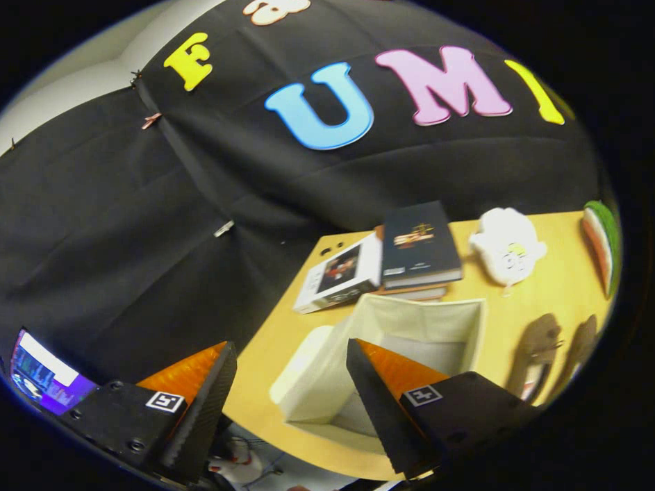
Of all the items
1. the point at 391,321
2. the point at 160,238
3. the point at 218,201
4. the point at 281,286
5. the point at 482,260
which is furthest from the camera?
the point at 281,286

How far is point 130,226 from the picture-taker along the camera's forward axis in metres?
0.603

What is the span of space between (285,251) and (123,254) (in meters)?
0.706

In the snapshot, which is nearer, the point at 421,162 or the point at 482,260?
the point at 482,260

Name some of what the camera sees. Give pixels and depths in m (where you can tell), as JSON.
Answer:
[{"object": "cream fabric storage box", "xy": [397, 340], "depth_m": 0.380}, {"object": "pale wooden worktop", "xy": [543, 286]}, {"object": "brown shoes", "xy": [536, 355]}]

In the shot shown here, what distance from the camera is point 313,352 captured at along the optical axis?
0.483m

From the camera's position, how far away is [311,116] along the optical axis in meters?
0.618

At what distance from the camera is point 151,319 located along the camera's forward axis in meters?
0.599

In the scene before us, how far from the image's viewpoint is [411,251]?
0.454m

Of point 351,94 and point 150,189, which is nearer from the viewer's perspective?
point 351,94

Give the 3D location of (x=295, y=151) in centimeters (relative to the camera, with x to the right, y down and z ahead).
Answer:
(-10.0, -37.9, 72.6)

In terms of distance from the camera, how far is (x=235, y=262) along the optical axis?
3.122 feet

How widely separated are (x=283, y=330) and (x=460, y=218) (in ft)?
2.365

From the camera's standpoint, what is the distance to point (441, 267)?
14.97 inches

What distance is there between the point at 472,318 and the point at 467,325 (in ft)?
0.080

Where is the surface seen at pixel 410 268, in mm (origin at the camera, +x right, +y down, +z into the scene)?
(160, 48, 417)

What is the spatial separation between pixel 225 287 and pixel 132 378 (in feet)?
2.025

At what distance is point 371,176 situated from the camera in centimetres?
72.5
